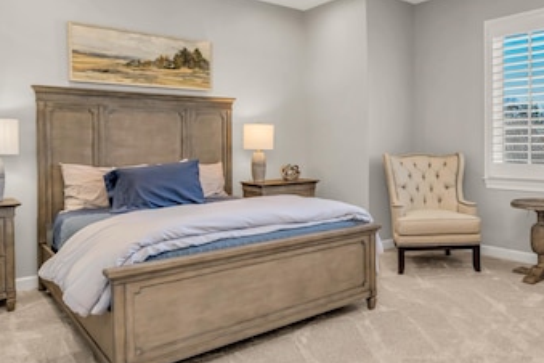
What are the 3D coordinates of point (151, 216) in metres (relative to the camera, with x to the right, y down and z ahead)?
(-0.71, 0.20, 3.13)

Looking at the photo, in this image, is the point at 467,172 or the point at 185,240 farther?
the point at 467,172

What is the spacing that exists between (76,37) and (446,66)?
12.2 feet

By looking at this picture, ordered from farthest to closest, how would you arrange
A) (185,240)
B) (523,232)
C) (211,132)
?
(211,132) → (523,232) → (185,240)

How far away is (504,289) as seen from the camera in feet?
12.1

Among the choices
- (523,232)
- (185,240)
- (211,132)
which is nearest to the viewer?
(185,240)

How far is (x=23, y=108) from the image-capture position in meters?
4.40

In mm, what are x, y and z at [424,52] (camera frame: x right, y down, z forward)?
(1787, -1514, 5263)

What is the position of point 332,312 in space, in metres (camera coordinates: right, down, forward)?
(0.46, 0.93, 3.50)

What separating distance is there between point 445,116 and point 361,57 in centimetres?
116

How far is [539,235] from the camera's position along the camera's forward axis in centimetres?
386

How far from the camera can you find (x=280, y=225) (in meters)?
3.10

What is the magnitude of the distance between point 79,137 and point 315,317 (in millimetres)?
2681

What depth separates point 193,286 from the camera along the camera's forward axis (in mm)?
2762

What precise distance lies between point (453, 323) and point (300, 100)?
11.4ft

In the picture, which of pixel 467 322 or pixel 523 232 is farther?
pixel 523 232

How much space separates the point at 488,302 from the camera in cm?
346

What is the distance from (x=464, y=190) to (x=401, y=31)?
1968mm

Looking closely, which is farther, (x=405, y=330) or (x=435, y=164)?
(x=435, y=164)

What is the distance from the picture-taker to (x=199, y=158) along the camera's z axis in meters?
5.21

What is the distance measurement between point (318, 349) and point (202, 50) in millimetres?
3399

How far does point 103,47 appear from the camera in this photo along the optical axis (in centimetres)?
465

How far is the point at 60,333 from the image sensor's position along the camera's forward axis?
347 cm
